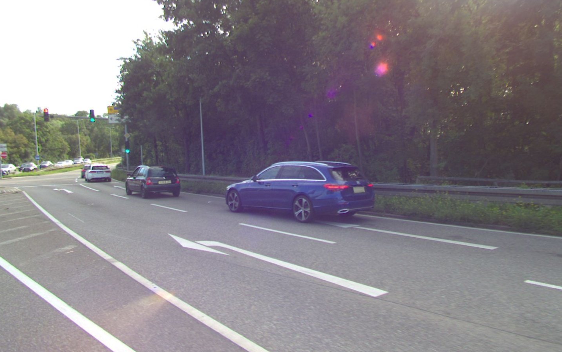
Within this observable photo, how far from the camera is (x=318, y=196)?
9.07 m

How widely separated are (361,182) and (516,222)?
3.15 meters

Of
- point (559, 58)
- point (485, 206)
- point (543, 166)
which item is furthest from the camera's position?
point (543, 166)

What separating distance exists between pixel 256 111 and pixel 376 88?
20.1ft

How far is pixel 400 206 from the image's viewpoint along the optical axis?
10.4 metres

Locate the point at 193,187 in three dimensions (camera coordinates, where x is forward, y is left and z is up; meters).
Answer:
(19.96, 4.47, -0.57)

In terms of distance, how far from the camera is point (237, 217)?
10.8 m

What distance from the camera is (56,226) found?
9585 mm

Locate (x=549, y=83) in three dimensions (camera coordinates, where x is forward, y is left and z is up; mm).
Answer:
(12479, -8331, 2784)

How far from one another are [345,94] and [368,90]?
4.94ft

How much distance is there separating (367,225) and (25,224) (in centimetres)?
869

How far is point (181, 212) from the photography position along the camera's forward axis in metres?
11.9

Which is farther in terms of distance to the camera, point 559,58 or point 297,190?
point 559,58

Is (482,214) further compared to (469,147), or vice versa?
(469,147)

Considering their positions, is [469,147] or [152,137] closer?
[469,147]

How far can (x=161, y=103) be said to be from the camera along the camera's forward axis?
89.0ft

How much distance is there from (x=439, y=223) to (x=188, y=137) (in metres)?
24.6

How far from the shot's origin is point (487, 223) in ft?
28.6

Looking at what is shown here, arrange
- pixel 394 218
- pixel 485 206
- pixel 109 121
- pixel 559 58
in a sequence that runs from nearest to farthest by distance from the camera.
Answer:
pixel 485 206
pixel 394 218
pixel 559 58
pixel 109 121

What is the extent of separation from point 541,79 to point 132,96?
2428 cm

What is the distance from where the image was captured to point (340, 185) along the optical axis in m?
8.73

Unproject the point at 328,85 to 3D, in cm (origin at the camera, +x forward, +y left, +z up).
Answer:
(1469, -175, 330)

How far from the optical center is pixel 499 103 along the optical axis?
13884 millimetres
